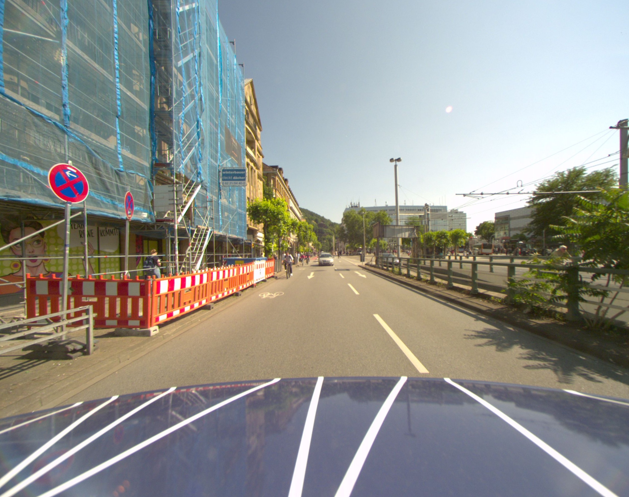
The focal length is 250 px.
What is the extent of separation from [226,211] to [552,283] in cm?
1536

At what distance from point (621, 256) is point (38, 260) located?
1363cm

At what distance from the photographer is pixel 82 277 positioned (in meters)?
8.62

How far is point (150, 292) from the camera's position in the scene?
4683 millimetres

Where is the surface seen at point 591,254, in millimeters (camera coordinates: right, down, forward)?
(5213, 118, 4482)

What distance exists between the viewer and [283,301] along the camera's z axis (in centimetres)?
866

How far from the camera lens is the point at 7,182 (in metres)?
4.97

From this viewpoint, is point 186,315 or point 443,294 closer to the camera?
point 186,315

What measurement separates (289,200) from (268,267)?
161ft

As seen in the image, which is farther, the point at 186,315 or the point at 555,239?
the point at 186,315

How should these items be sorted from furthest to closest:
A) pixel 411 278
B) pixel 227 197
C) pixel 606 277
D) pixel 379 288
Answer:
1. pixel 227 197
2. pixel 411 278
3. pixel 379 288
4. pixel 606 277

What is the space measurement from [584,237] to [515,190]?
1525cm

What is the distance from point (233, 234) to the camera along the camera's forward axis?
55.5 feet

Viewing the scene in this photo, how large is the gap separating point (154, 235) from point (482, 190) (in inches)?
763

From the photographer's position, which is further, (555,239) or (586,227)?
(555,239)

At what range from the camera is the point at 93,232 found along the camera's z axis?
9082 millimetres

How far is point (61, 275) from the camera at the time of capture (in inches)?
315

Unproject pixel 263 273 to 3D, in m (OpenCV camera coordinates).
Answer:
(-2.67, 1.33, 12.86)

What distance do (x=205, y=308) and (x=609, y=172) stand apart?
61.4 metres

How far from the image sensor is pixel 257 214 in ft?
67.9

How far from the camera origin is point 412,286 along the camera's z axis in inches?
424

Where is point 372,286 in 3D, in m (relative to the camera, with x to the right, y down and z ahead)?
(2.59, 1.71, 10.90)

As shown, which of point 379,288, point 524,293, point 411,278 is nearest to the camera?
point 524,293
